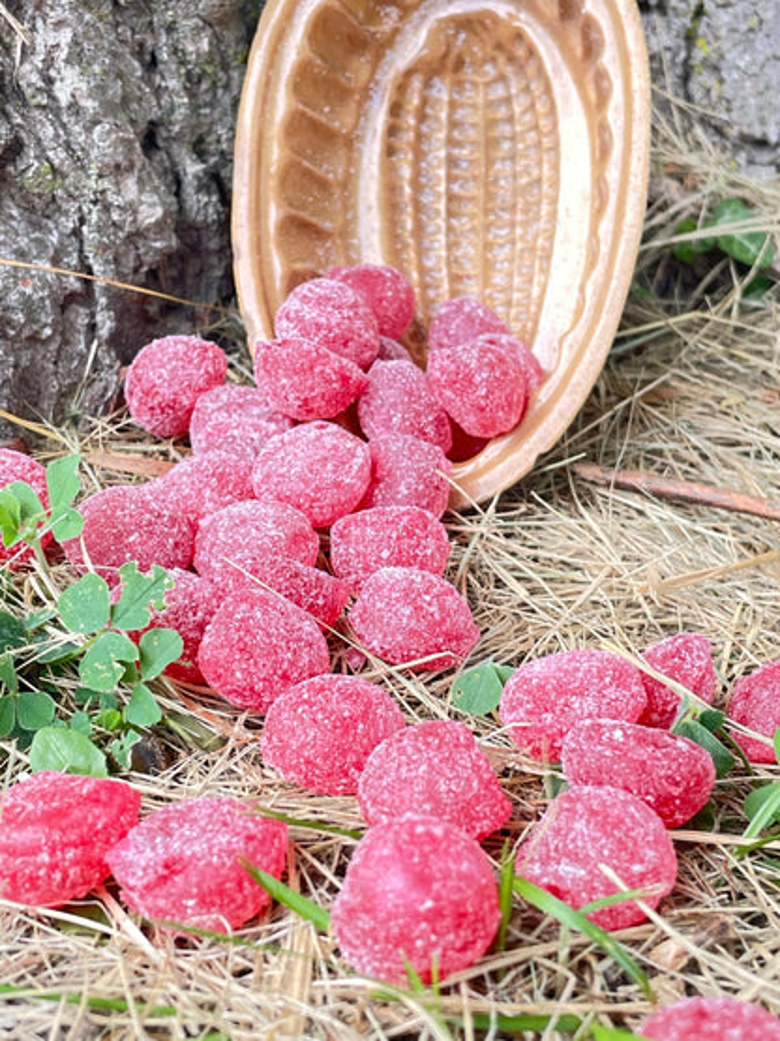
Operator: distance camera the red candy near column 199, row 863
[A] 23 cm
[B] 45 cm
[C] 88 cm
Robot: [A] 23 cm
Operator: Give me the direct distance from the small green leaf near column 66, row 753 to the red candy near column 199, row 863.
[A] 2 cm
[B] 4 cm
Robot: [B] 4 cm
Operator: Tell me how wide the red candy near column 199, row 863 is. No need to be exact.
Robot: 2 cm
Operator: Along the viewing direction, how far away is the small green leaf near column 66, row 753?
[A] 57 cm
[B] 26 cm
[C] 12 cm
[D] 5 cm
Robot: [B] 26 cm
